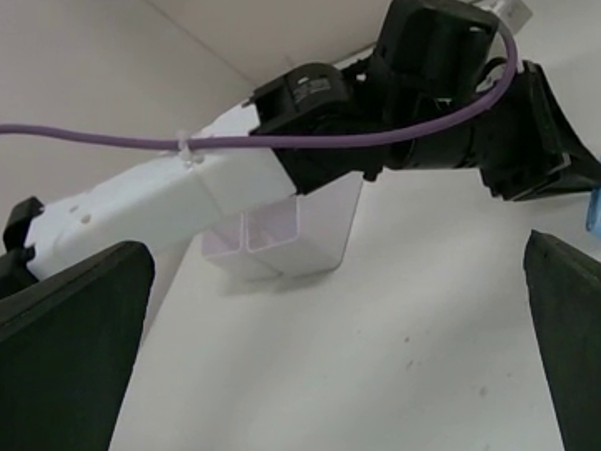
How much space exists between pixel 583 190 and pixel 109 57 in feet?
2.729

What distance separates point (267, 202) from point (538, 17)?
49.1cm

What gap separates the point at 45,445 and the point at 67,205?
37.9 centimetres

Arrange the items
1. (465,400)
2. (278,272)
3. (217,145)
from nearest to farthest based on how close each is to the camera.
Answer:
(217,145)
(465,400)
(278,272)

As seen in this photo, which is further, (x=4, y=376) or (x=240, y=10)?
(x=240, y=10)

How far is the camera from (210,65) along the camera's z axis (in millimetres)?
1220

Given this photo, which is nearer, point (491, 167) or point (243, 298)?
point (491, 167)

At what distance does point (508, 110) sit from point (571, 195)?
0.166m

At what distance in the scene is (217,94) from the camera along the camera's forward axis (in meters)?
1.222

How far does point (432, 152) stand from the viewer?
0.440 meters

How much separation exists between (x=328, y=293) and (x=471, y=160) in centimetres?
33.9

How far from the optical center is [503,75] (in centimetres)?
41.8

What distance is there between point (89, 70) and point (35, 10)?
118 mm

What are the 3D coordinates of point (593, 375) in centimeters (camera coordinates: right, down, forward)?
(4.8, 2.4, 10.5)

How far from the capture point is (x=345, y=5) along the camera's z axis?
995 mm

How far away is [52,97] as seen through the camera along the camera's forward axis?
3.372 feet

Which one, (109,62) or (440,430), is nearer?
(440,430)

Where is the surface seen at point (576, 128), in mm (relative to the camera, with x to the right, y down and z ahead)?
(267, -93, 610)

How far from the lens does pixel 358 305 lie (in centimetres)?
71.4

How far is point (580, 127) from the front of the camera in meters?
0.607

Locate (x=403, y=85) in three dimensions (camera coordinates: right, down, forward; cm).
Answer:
(6.6, -9.0, 41.2)

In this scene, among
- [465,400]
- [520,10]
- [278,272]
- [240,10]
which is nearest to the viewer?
[520,10]

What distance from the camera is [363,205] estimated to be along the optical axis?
2.632ft
